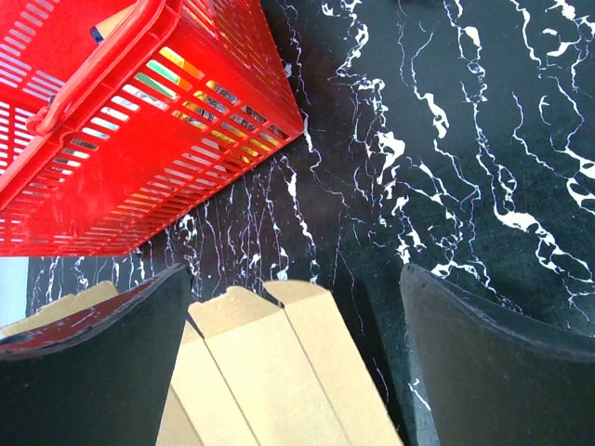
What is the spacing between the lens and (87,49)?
532mm

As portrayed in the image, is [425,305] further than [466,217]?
No

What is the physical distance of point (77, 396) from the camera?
2.85 inches

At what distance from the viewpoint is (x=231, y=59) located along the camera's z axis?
0.306m

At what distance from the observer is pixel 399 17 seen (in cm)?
40.1

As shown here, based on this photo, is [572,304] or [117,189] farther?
[117,189]

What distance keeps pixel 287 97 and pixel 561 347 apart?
0.398m

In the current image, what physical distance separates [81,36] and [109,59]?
0.364 m

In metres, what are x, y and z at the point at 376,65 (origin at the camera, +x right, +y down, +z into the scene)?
(0.085, -0.181, 0.406)

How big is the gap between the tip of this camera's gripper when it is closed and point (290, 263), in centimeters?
27.4

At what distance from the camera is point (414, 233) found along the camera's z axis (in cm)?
35.0

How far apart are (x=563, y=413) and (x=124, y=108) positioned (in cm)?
32.8

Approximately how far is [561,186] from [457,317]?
0.861 feet

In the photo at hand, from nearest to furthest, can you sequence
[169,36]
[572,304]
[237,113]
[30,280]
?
[169,36] < [572,304] < [237,113] < [30,280]

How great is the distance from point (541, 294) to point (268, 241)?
28.4 cm

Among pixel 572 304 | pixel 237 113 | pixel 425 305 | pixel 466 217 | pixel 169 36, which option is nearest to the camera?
pixel 425 305

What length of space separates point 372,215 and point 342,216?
0.114ft

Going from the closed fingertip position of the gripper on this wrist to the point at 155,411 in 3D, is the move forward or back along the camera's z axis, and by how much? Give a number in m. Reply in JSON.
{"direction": "back", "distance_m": 0.038}

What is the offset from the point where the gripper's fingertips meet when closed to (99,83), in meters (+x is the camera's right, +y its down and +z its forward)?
(-0.143, -0.123, 0.110)

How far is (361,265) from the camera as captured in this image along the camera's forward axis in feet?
1.224

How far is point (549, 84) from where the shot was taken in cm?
30.8

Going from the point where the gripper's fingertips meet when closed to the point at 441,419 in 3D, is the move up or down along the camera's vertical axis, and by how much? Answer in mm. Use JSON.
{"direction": "down", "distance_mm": 39}

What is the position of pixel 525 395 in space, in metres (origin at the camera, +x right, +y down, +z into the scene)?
(0.043, 0.032, 0.068)

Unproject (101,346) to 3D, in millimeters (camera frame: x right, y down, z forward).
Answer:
(-45, 27, 81)

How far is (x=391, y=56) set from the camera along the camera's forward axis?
0.398 m

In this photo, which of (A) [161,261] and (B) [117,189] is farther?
(A) [161,261]

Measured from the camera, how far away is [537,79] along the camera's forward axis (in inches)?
12.35
